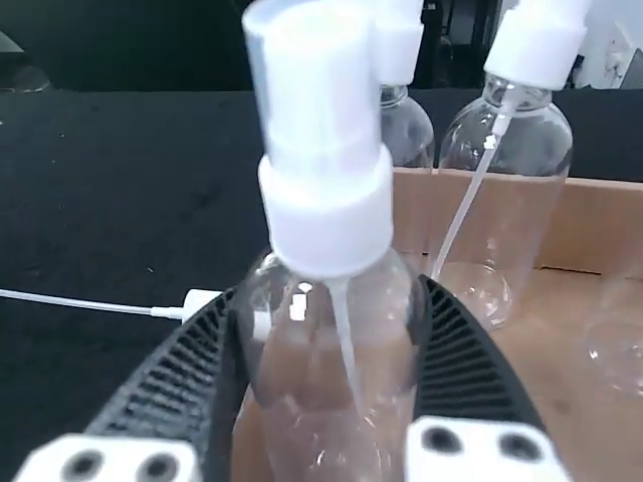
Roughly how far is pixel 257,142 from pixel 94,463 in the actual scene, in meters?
0.276 m
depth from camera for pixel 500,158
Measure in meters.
0.147 m
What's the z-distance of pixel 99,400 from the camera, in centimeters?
19.5 cm
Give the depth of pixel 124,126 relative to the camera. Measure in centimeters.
36.6 cm
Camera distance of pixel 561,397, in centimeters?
17.5 cm
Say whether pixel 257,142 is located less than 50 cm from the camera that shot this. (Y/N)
Y
